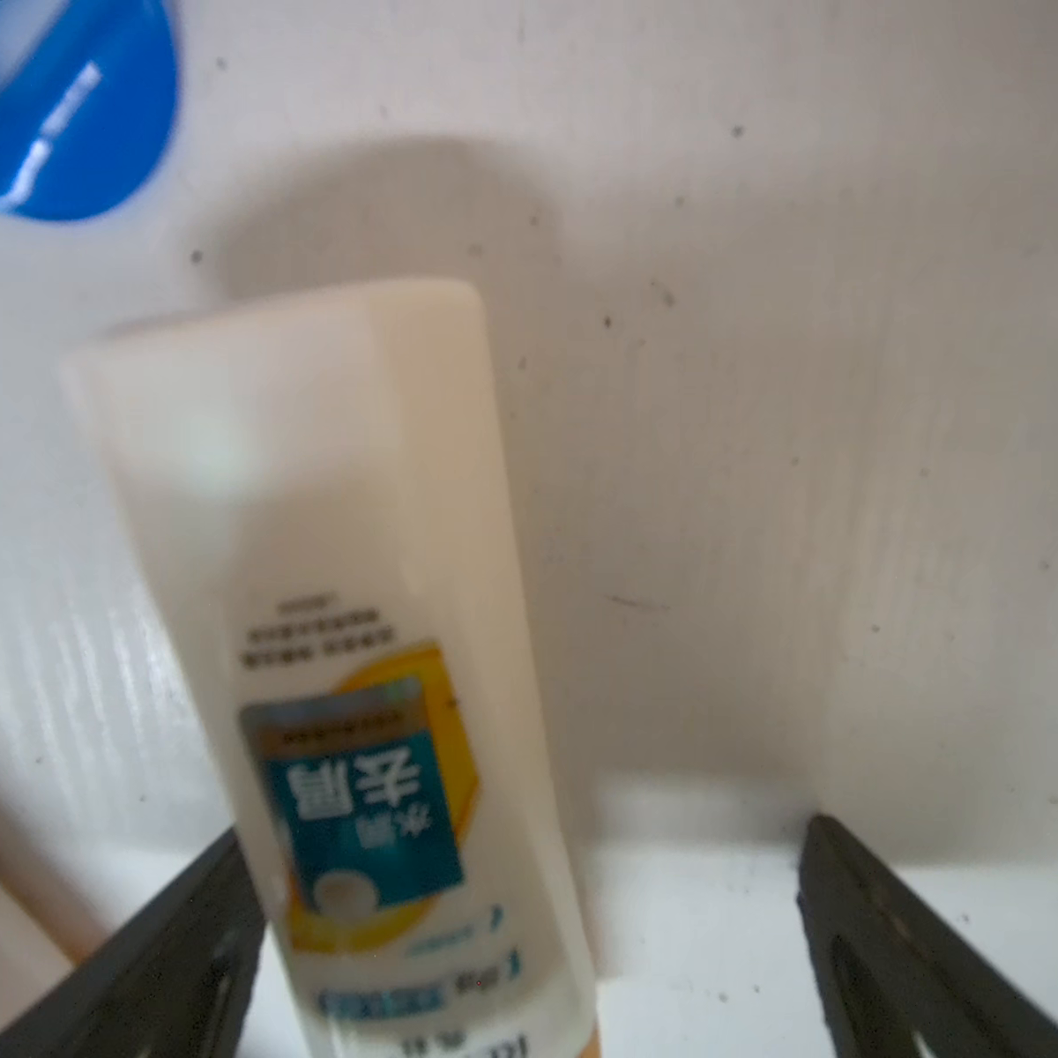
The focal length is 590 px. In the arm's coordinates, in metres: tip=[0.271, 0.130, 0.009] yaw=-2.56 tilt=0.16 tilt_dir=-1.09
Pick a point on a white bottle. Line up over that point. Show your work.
White bottle: pixel (378, 828)
Going straight down, the gripper lands at: (528, 855)
Gap right in the picture ≈ -0.018 m
Gap up in the picture ≈ 0.026 m
Picture right, in the arm's axes = (cos(yaw), sin(yaw)) = (cos(-2.56), sin(-2.56)) = (-0.836, -0.549)
Picture up, in the arm's axes = (-sin(yaw), cos(yaw)) = (0.549, -0.836)
Move = gap right × picture right + gap up × picture up = -0.018 × (-0.836, -0.549) + 0.026 × (0.549, -0.836) = (0.029, -0.012) m
Goal = tip + move = (0.271, 0.130) + (0.029, -0.012) = (0.300, 0.118) m
Distance to move = √(0.029² + (-0.012)²) = 0.031 m
Lined up to begin with (within 0.02 m)? 0.031 ≥ 0.02, so no
